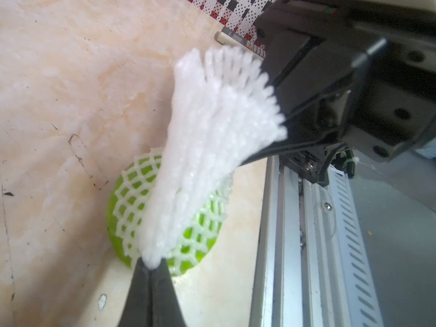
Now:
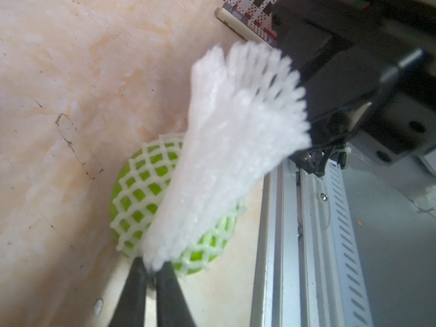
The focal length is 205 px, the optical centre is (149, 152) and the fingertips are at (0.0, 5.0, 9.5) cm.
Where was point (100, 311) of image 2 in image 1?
[103, 306]
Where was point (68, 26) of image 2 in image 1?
[80, 59]
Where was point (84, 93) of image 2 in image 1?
[93, 116]
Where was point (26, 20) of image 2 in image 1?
[45, 58]
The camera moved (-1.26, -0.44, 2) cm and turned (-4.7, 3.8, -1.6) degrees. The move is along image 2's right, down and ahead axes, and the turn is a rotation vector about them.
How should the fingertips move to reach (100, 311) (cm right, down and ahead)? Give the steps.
Same point in image 1: (103, 306)
Lens distortion: small
With the camera's turn undone = (103, 306) rotated by (4.7, -3.8, 1.6) degrees = (88, 282)
Shift in y = 282 - 311 = -29 px
Pixels from centre = 282 - 152 = 130 px
Depth = (focal length * move down - pixels from centre * move ahead) / shift = (205 * (-0.44) - 130 * 2) / (-29) = (-90.2 - 260) / (-29) = -350.2 / (-29) = 12.1 cm
Right of the camera ≈ -3.0 cm
Down from the camera ≈ 8.8 cm
Offset = (right, down, depth) - fingertips = (-3.0, 8.8, 12.1) - (0.0, 5.0, 9.5) = (-3.0, 3.8, 2.6) cm
Would closing now pinch that exact spot? no
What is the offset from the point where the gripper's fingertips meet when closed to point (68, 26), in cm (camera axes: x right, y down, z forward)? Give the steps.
Same point in image 1: (80, 59)
Lens distortion: small
With the camera's turn undone = (80, 59) rotated by (4.7, -3.8, 1.6) degrees = (64, 33)
Shift in y = 33 - 26 = 7 px, too small to triangulate
Estimated depth ≈ 21.6 cm
Right of the camera ≈ -8.6 cm
Down from the camera ≈ -12.5 cm
Offset = (right, down, depth) - fingertips = (-8.6, -12.5, 21.6) - (0.0, 5.0, 9.5) = (-8.6, -17.5, 12.1) cm
Would closing now pinch that exact spot? no
